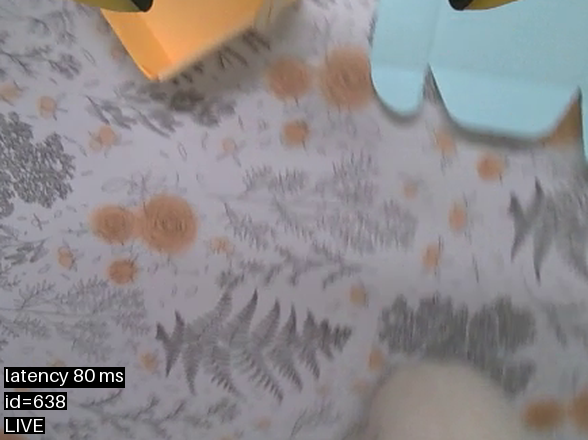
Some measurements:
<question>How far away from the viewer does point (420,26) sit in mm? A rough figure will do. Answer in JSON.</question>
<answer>{"answer_mm": 336}</answer>
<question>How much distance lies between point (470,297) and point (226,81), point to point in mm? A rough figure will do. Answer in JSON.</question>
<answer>{"answer_mm": 240}</answer>
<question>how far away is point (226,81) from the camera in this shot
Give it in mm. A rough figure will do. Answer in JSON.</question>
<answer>{"answer_mm": 362}</answer>
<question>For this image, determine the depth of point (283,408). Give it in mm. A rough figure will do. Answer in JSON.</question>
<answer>{"answer_mm": 448}</answer>
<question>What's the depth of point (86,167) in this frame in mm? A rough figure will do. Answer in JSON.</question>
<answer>{"answer_mm": 393}</answer>
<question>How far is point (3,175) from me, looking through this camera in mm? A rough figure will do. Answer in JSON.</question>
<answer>{"answer_mm": 401}</answer>
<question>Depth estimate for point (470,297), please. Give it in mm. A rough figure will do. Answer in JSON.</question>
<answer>{"answer_mm": 399}</answer>
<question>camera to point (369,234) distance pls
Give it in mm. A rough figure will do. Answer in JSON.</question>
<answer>{"answer_mm": 390}</answer>
